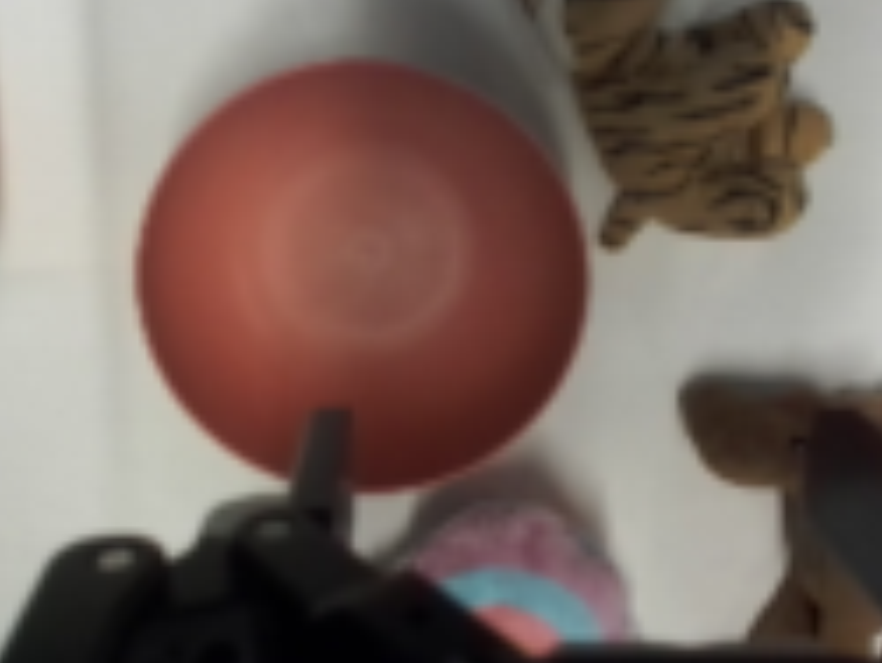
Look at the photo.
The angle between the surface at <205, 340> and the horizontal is 62 degrees.
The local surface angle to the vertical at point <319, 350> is 71 degrees.
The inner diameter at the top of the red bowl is 168 mm.
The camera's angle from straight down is 21 degrees.
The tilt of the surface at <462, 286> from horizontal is 15 degrees.
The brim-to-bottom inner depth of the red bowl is 51 mm.
